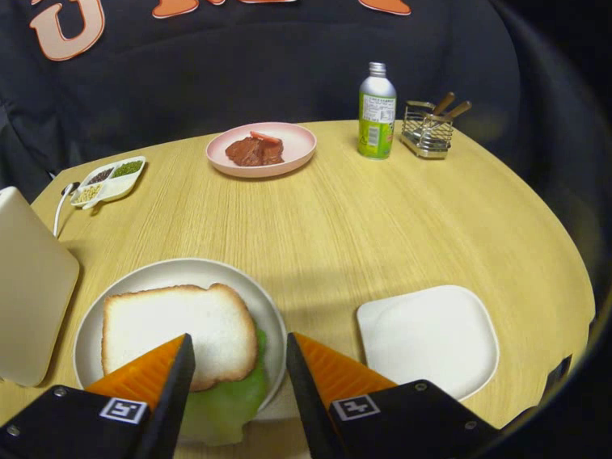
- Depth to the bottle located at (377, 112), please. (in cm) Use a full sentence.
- The distance from the camera to the bottle located at (377, 112) is 40.0cm.
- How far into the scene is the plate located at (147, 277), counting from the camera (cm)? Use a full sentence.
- Measured from the camera, the plate located at (147, 277) is 23.2cm away.
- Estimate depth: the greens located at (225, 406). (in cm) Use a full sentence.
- The range from the camera to the greens located at (225, 406) is 14.1cm.
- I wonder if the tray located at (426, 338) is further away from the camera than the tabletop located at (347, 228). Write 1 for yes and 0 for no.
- 0
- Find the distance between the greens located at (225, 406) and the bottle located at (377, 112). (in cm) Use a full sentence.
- A straight line from the greens located at (225, 406) to the bottle located at (377, 112) would be 48.5cm long.
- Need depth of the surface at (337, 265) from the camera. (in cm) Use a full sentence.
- The surface at (337, 265) lies at roughly 29.3cm from the camera.
